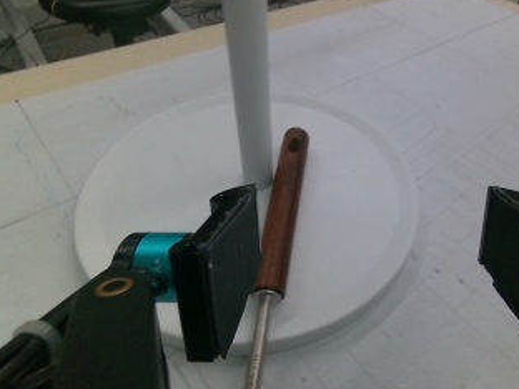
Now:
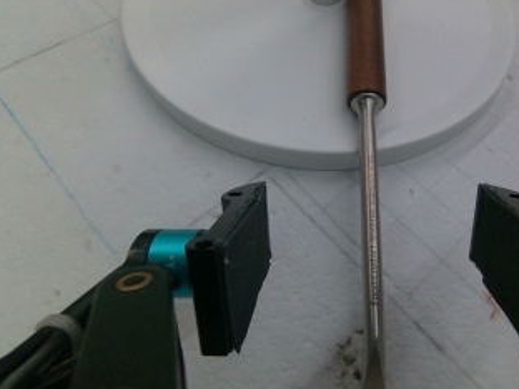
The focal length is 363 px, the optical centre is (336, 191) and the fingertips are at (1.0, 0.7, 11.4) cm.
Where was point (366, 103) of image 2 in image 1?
[265, 299]
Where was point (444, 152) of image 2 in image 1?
[342, 336]
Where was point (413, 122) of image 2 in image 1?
[314, 309]
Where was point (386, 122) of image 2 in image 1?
[287, 311]
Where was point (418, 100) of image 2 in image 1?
[321, 287]
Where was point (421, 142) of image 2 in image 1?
[318, 330]
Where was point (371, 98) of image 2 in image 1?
[269, 295]
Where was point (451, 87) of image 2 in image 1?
[353, 273]
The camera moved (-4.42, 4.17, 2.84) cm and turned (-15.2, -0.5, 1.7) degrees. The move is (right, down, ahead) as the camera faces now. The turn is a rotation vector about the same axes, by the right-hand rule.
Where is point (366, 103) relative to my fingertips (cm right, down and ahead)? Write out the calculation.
In image 1: (265, 299)
Lens distortion: small
With the camera's turn undone = (265, 299) rotated by (15.2, 0.5, -1.7) degrees = (273, 201)
Shift in y = 201 − 103 = 98 px
Pixels from centre = 201 − 191 = 10 px
Depth = (focal length × move down − pixels from centre × move ahead) ÷ shift = (363 × 4.17 − 10 × 2.84) ÷ 98 = (1513.71 − 28.4) ÷ 98 = 1485.31 ÷ 98 = 15.2 cm
Right of the camera = (x − centre x) × depth ÷ focal length = (366 − 336) × 15.2 ÷ 363 = 1.3 cm
Down from the camera = (y − centre y) × depth ÷ focal length = (103 − 191) × 15.2 ÷ 363 = -3.7 cm
Offset = (right, down, depth) − fingertips = (1.3, -3.7, 15.2) − (1.0, 0.7, 11.4) = (0.3, -4.4, 3.8) cm
Between the fingers? no
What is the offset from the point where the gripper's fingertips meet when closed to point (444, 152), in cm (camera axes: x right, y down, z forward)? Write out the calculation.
In image 1: (342, 336)
Lens distortion: small
With the camera's turn undone = (342, 336) rotated by (15.2, 0.5, -1.7) degrees = (347, 233)
Shift in x = 347 − 444 = -97 px
Pixels from centre = 347 − 336 = 11 px
Depth = (focal length × move right − pixels from centre × move ahead) ÷ shift = (363 × (-4.42) − 11 × 2.84) ÷ (-97) = (-1604.46 − 31.24) ÷ (-97) = -1635.7 ÷ (-97) = 16.9 cm
Right of the camera = (x − centre x) × depth ÷ focal length = (444 − 336) × 16.9 ÷ 363 = 5.0 cm
Down from the camera = (y − centre y) × depth ÷ focal length = (152 − 191) × 16.9 ÷ 363 = -1.8 cm
Offset = (right, down, depth) − fingertips = (5.0, -1.8, 16.9) − (1.0, 0.7, 11.4) = (4.0, -2.5, 5.5) cm
Between the fingers? no
